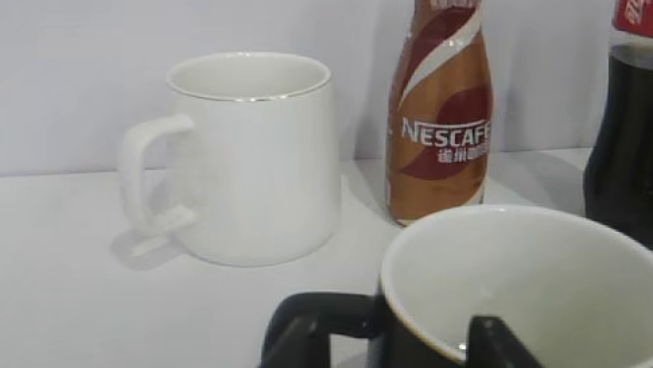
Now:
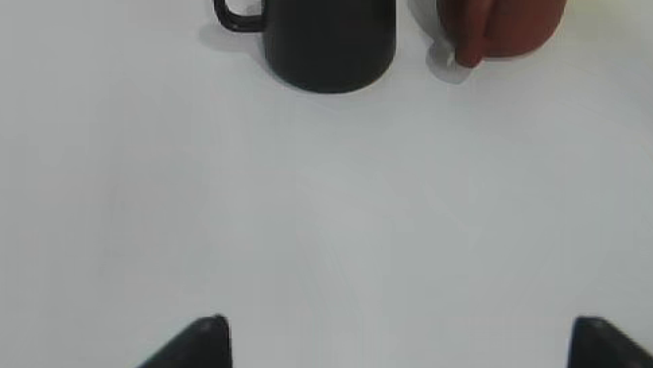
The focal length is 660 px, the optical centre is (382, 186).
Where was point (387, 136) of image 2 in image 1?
out of view
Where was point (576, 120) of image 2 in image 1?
out of view
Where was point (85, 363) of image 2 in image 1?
out of view
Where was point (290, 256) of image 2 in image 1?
out of view
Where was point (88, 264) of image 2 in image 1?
out of view
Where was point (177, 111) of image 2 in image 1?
out of view
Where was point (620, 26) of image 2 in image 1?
out of view
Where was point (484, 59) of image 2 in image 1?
out of view
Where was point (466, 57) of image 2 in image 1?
out of view
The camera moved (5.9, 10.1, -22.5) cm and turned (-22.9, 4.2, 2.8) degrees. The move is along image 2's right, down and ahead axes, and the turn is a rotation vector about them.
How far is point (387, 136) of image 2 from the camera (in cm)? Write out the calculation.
Same point in image 1: out of view, so can't triangulate
Depth by eye ≈ 40.8 cm
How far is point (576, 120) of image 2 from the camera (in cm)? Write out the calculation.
Same point in image 1: out of view, so can't triangulate
Depth by eye ≈ 42.4 cm
